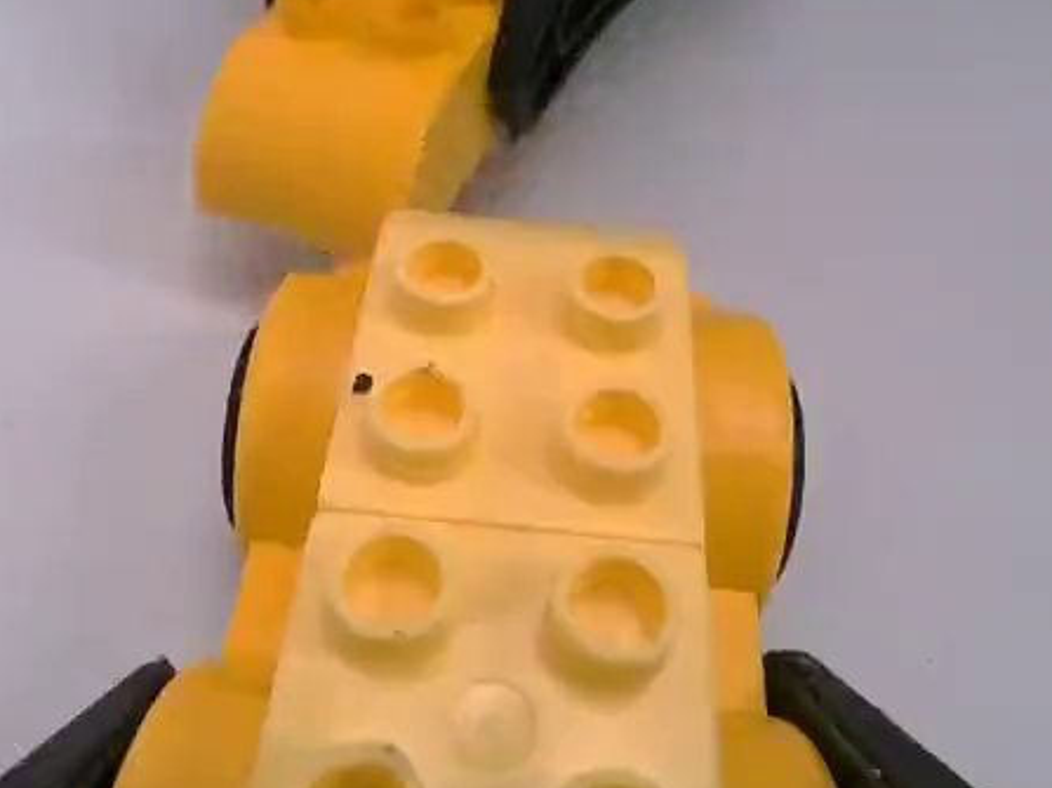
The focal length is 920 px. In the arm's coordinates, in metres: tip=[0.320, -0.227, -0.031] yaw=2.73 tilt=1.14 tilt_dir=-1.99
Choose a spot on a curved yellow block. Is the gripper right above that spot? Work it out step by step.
Curved yellow block: pixel (344, 107)
Going straight down, the gripper lands at: (472, 709)
Gap right in the picture ≈ -0.016 m
Gap up in the picture ≈ 0.068 m
Picture right, in the arm's axes = (cos(yaw), sin(yaw)) = (cos(2.73), sin(2.73)) = (-0.916, 0.400)
Picture up, in the arm's axes = (-sin(yaw), cos(yaw)) = (-0.400, -0.916)
Move = gap right · picture right + gap up · picture up = -0.016 · (-0.916, 0.400) + 0.068 · (-0.400, -0.916) = (-0.013, -0.069) m
Goal = tip + move = (0.320, -0.227) + (-0.013, -0.069) = (0.307, -0.296) m
Length of the move = √((-0.013)² + (-0.069)²) = 0.070 m
Lined up (within 0.02 m)? 0.070 ≥ 0.02, so no
